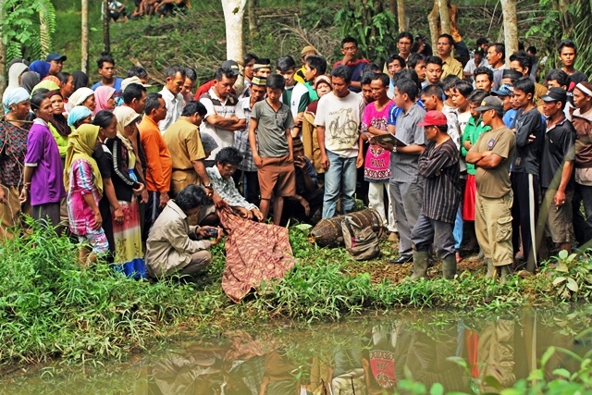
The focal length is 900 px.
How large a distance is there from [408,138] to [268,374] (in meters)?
3.06

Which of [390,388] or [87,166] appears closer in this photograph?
[390,388]

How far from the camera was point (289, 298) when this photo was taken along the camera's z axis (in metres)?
7.49

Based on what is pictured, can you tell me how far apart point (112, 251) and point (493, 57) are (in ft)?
16.9

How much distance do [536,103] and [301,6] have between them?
8150mm

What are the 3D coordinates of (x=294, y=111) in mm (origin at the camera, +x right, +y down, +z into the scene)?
(-16, -975, 10188)

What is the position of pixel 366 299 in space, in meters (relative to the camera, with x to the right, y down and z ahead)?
(0.61, 0.88, 7.73)

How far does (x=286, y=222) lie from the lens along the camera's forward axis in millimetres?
9883

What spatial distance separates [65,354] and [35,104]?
256 cm

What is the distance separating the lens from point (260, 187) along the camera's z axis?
9547mm

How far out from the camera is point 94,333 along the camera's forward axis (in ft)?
22.4

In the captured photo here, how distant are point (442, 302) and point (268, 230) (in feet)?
6.04

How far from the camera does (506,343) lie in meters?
6.94

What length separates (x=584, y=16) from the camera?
11.0 metres

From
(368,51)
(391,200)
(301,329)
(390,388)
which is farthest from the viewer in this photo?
(368,51)

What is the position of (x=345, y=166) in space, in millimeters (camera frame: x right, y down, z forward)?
(531, -328, 9648)

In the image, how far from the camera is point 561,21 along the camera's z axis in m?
11.6

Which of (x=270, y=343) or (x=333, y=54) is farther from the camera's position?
(x=333, y=54)

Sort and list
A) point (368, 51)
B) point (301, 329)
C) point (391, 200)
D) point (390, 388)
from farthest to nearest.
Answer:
1. point (368, 51)
2. point (391, 200)
3. point (301, 329)
4. point (390, 388)

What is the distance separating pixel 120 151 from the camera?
7875 millimetres

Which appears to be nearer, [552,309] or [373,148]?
[552,309]

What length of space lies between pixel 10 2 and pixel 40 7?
1.02 ft

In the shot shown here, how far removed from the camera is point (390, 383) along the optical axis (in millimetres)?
6258
